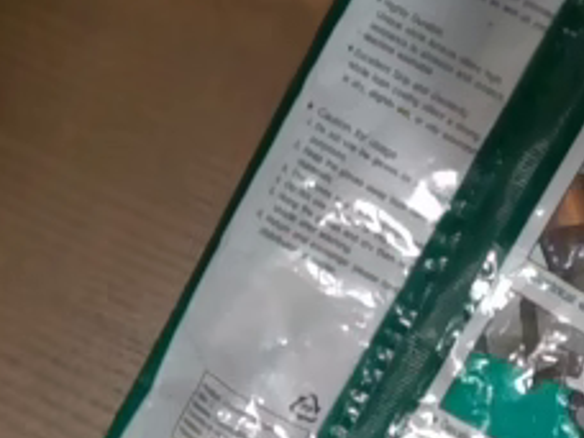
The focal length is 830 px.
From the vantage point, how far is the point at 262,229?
231 mm

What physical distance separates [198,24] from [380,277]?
3.45 inches

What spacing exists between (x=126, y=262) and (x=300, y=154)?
63 mm

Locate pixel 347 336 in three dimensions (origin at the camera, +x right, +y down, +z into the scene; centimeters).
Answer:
(1.6, 3.2, 22.6)

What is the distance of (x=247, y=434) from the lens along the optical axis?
23.5 centimetres

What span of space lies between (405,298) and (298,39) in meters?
0.078

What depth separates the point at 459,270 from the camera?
216 millimetres

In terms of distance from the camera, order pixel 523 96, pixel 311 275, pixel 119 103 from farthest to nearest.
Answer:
pixel 119 103, pixel 311 275, pixel 523 96

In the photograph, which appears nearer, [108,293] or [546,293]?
[546,293]

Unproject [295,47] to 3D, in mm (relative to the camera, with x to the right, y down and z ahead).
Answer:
(2, -48, 237)

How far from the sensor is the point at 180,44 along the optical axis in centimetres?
24.4

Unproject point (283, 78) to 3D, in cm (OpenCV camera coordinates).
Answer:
(-0.1, -3.9, 23.8)

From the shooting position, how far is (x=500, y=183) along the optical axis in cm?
21.0

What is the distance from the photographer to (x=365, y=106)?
0.222m

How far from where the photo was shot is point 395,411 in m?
0.223

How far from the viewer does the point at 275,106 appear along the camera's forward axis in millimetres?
239

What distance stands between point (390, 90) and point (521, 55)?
1.39 inches

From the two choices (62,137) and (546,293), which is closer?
(546,293)

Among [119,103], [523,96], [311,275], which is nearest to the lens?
[523,96]

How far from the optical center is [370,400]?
0.739 feet

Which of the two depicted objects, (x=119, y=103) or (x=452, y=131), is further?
(x=119, y=103)

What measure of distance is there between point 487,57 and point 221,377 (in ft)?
0.371

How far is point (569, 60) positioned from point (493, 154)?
0.031 m
